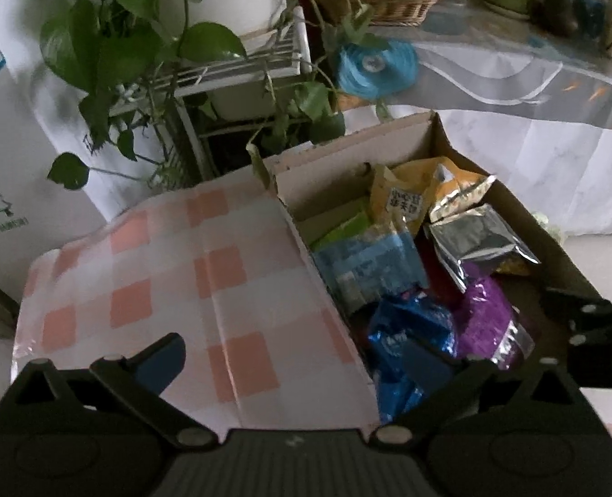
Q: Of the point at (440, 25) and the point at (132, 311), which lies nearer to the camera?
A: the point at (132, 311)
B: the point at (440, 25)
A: A
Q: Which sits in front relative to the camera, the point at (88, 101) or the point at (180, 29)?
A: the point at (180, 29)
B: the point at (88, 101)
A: A
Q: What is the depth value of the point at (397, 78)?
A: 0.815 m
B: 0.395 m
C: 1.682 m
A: B
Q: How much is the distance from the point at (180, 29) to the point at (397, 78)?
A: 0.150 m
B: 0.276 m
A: B
